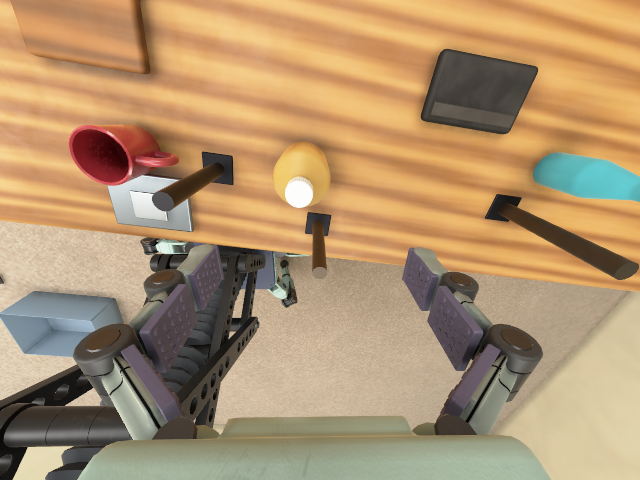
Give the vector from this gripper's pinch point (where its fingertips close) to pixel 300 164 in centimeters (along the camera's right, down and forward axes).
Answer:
(-1.8, -9.5, 12.2)

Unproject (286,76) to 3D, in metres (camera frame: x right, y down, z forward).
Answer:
(-0.043, -0.209, 0.306)

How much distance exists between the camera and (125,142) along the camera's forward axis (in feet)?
0.916

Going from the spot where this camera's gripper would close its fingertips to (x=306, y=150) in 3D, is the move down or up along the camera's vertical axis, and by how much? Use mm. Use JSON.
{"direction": "up", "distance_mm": 114}

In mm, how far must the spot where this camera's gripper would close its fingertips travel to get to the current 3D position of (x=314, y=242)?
194

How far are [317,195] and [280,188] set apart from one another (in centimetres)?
4.4

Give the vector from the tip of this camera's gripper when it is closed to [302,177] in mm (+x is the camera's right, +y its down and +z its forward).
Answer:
(-15, -76, 104)

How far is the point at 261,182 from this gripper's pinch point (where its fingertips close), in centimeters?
26.6

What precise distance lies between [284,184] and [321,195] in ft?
0.152

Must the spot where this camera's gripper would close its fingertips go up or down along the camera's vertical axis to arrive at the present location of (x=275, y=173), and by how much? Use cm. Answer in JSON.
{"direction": "up", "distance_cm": 8.9}

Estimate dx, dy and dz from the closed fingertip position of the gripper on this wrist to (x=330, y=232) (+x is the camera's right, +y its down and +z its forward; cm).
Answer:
(2.1, -2.6, 27.3)

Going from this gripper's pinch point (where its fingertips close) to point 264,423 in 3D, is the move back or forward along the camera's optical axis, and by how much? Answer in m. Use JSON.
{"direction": "back", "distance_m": 0.091}

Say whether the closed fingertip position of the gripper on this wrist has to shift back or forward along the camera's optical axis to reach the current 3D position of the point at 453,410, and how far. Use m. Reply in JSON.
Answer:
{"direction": "back", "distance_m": 0.076}

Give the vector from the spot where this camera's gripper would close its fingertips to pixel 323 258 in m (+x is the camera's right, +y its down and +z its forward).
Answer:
(0.008, 0.010, 0.156)

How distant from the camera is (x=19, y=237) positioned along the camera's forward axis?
1.223 metres

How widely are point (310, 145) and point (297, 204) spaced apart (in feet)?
0.377

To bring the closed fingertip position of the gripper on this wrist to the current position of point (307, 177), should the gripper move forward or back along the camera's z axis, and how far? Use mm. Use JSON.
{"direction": "forward", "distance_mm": 119}

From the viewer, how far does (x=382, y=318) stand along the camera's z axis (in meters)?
1.554

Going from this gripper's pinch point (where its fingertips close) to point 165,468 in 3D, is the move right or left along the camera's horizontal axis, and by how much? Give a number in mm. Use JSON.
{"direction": "left", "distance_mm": 21}

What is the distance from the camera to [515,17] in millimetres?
284
